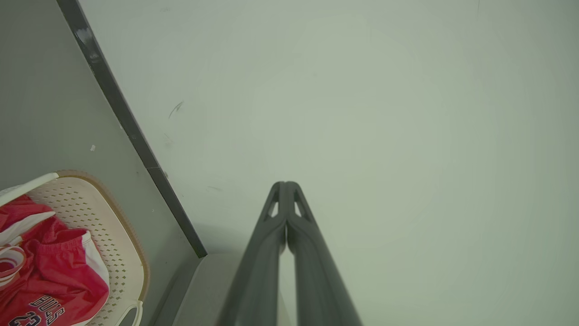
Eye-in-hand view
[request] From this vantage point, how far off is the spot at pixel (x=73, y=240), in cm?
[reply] 34.8
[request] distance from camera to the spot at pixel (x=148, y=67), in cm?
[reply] 48.9
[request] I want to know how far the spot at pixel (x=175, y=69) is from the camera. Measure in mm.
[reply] 490
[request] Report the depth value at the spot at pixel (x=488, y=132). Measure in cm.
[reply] 50.1
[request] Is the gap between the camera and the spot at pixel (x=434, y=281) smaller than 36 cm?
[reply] No
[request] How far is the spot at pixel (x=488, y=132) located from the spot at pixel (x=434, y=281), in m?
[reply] 0.609
